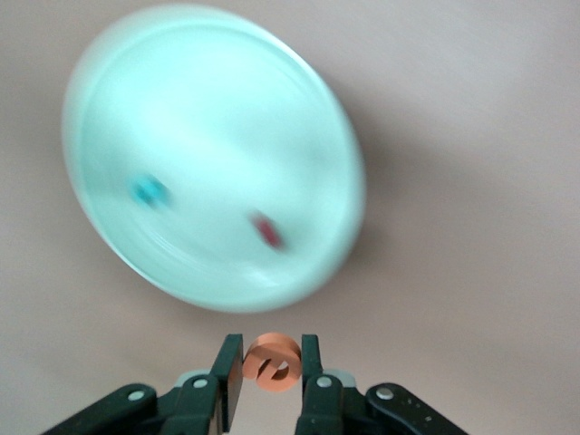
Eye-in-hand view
1. Distance from camera to the bare brown bench at [471, 163]: does it exceed 30 centimetres?
No.
2. What's the z-distance of the green plate at [118, 100] from the camera (centimeters)? A rough figure will do.
23 centimetres.
3. Please give distance of the bare brown bench at [471, 163] from the spot at [281, 213]. [centimeters] A rough figure will do.
13 centimetres.
4. From the camera, how far is the spot at [456, 144] (centimeters)? A rough figure will do.
22 centimetres.
5. Please tell me the depth of the spot at [500, 231] as seen from the camera. [centimeters] A rough figure will do.
24 centimetres.
6. depth from camera for the spot at [472, 167]
[centimeters] A rough figure will do.
22 centimetres.
